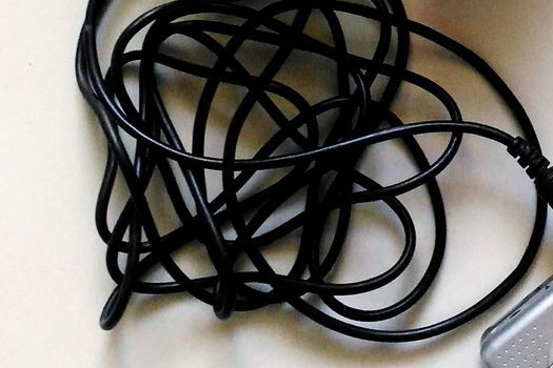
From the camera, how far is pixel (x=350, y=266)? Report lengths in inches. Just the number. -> 20.8
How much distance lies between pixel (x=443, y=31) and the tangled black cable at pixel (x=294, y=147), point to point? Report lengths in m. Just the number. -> 0.069
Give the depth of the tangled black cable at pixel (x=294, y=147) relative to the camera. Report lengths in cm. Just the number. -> 53.2
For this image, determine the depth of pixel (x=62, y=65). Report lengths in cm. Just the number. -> 53.7
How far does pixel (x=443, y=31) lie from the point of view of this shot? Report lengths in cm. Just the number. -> 54.0
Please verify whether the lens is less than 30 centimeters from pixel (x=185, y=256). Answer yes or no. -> no
